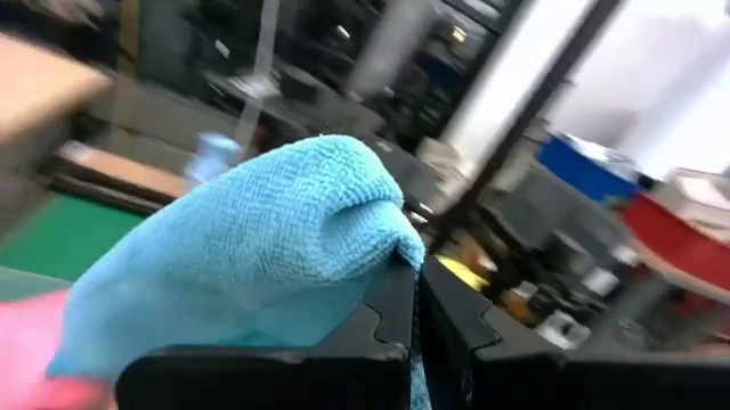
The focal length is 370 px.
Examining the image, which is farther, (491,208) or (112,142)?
(112,142)

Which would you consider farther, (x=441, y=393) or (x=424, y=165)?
(x=424, y=165)

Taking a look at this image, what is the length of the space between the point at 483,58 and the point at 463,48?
0.200 meters

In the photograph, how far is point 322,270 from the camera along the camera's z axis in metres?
0.102

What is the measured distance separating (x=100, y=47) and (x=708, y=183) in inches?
114.61

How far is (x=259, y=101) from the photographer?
41.82 inches

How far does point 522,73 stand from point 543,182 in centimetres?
186.1

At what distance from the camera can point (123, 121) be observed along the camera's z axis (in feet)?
8.137

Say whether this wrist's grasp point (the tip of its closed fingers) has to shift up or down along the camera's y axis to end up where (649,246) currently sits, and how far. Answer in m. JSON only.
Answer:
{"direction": "down", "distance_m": 0.152}

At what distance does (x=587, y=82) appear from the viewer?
2.869 metres

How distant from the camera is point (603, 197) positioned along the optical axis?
218.5cm

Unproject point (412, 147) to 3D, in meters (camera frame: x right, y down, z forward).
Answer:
(0.447, -0.624, 3.755)

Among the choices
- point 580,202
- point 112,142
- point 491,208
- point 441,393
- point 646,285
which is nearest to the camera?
point 441,393

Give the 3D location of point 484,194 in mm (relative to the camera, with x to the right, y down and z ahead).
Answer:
(231, -29, 736)

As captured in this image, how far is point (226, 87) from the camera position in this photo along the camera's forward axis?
1.065 meters

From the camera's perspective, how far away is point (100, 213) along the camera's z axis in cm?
64.4

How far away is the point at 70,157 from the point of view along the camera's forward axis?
71.1 centimetres

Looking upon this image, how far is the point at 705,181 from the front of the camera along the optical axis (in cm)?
165.3

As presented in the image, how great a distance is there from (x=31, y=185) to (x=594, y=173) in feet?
8.215

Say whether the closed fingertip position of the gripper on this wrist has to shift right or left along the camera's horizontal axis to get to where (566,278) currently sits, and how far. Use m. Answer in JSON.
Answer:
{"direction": "right", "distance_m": 0.421}

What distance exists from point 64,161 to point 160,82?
270.4 centimetres

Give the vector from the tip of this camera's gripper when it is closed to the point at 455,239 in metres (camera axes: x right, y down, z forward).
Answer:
(0.188, 0.051, 0.728)

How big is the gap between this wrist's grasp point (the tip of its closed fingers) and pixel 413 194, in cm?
109.9

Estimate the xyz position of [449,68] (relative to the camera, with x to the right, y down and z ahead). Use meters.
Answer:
(0.761, -1.308, 3.434)

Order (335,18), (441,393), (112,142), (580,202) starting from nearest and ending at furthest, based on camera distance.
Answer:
(441,393), (580,202), (112,142), (335,18)

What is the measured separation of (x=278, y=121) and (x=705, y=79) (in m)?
3.099
